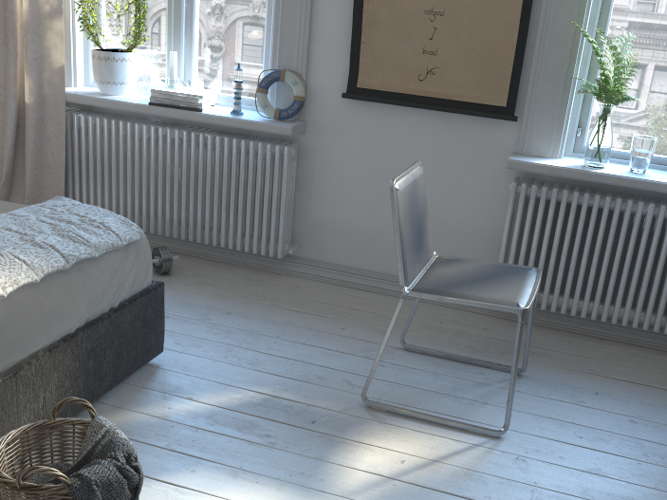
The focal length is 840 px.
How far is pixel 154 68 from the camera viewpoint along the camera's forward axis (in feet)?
14.1

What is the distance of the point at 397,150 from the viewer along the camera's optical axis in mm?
3879

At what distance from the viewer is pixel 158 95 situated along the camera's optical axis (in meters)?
4.02

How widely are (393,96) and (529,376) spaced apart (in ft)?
4.50

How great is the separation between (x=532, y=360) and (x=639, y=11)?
1492mm

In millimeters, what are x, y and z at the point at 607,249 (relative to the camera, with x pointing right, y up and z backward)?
(1153, 3, -3544)

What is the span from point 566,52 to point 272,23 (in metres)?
1.32

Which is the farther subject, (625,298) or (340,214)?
(340,214)

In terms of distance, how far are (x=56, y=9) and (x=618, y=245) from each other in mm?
2757

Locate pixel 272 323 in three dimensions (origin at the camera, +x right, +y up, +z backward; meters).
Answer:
(-0.26, -0.31, -3.58)

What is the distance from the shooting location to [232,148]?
3.98m

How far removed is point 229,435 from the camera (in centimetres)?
267

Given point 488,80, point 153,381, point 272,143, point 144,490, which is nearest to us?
point 144,490

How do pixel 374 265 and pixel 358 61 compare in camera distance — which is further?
pixel 374 265

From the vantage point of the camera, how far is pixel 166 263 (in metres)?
3.98

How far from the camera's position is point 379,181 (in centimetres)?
395

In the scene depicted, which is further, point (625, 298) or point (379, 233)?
point (379, 233)

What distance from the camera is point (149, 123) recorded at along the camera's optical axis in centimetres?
413

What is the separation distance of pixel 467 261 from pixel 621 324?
0.91m

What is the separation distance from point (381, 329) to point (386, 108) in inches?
39.6

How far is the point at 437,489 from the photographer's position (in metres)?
2.48

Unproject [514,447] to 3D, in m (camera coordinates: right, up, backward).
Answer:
(0.60, -0.66, -2.76)

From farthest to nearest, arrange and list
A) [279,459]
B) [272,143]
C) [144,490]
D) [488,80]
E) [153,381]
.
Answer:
[272,143], [488,80], [153,381], [279,459], [144,490]
